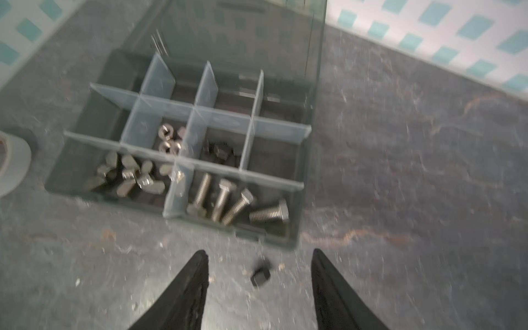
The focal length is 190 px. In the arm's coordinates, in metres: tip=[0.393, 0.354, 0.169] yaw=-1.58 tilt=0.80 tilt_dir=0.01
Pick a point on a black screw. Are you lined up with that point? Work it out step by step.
Black screw: pixel (260, 275)
Going straight down, the gripper lands at: (259, 243)
Error right in the image ≈ 0.000 m
Error up in the image ≈ -0.034 m
Image right, in the arm's axes = (cos(yaw), sin(yaw)) = (cos(-1.58), sin(-1.58)) = (-0.009, -1.000)
Image up, in the arm's axes = (-sin(yaw), cos(yaw)) = (1.000, -0.009)
Move = error right · image right + error up · image up = 0.000 · (-0.009, -1.000) + (-0.034) · (1.000, -0.009) = (-0.034, 0.000) m
Target = tip + move = (0.393, 0.354) + (-0.034, 0.000) = (0.359, 0.354) m
Length of the move = √((-0.034)² + 0.000²) = 0.034 m
Lined up (within 0.02 m)? 0.034 ≥ 0.02, so no
